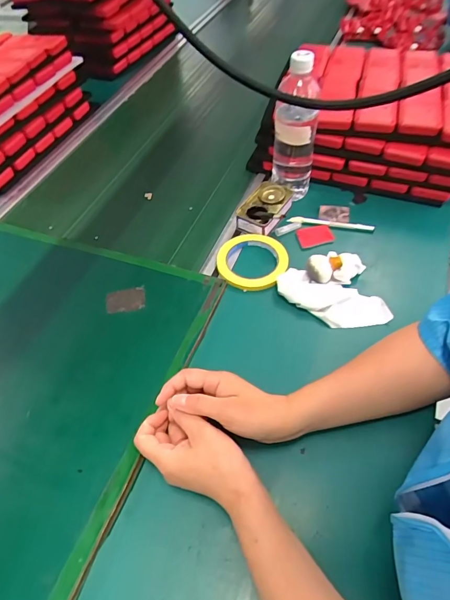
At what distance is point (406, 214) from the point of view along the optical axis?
65.8 centimetres

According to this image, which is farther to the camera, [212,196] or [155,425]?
[212,196]

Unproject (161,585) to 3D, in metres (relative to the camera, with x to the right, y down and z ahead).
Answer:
(-0.060, 0.271, 0.373)

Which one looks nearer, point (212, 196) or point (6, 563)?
point (6, 563)

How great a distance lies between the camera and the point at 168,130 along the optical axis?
0.690 metres

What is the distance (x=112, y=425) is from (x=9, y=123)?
29.63 inches

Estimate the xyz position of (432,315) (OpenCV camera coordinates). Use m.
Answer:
(0.232, 0.017, 0.439)

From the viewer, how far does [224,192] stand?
2.577ft

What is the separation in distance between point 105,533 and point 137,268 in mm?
351

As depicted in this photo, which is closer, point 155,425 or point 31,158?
point 155,425

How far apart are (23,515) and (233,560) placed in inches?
8.50

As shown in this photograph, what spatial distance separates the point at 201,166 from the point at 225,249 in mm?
236

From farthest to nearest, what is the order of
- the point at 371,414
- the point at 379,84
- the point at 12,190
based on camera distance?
the point at 12,190 → the point at 379,84 → the point at 371,414

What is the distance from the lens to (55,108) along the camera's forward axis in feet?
3.270

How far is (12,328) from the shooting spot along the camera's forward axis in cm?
55.4

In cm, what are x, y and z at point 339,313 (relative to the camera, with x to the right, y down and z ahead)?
(15.6, 1.8, 53.5)

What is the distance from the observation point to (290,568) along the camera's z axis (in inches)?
13.14

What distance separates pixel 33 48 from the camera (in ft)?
3.209

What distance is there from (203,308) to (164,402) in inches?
6.16

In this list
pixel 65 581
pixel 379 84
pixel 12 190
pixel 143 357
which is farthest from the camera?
pixel 12 190

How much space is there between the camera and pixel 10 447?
0.443m

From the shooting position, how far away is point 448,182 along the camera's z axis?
647 millimetres

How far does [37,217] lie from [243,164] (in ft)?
1.509
